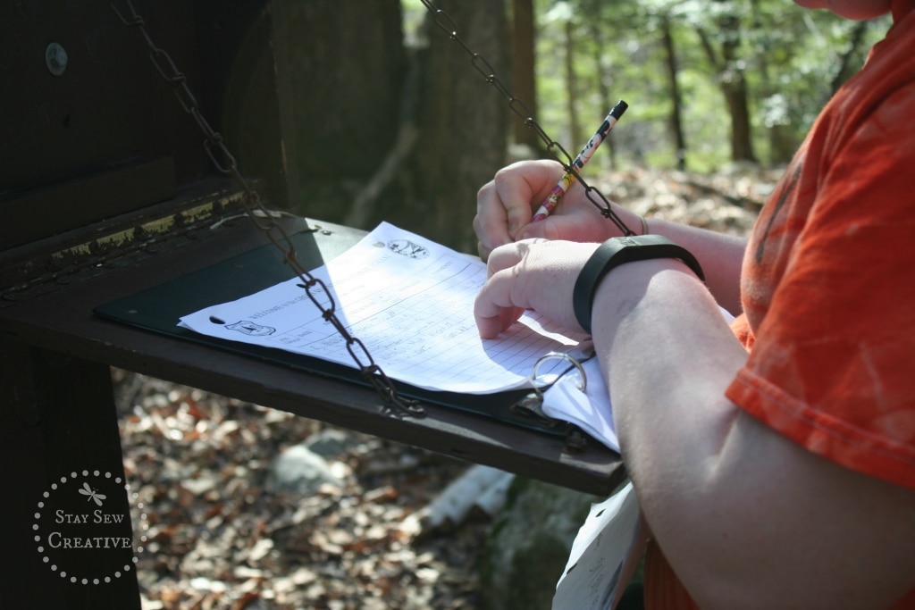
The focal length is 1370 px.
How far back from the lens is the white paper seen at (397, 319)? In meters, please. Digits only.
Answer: 0.764
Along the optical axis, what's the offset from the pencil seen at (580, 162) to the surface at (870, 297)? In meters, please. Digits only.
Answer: -0.259
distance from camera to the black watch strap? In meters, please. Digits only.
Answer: 0.664
